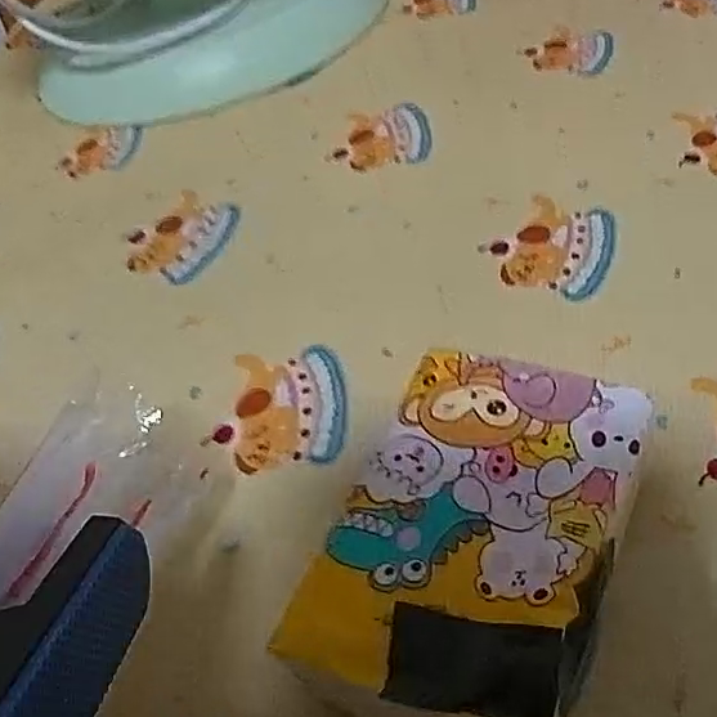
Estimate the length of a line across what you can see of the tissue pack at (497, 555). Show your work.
True size ≈ 5.0 cm
Opposite edges: (339, 512), (605, 584)
Size in pixels = √((605 − 339)² + (584 − 512)²) = 276 px
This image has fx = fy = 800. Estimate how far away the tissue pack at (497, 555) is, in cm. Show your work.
Distance from the camera = focal length × true size / size in pixels = 800 × 5.0 / 276 = 14.5 cm
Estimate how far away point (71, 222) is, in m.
0.257
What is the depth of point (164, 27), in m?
0.305
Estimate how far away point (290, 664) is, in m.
0.127
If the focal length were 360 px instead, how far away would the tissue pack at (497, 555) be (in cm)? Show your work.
Distance from the camera = focal length × true size / size in pixels = 360 × 5.0 / 276 = 6.5 cm
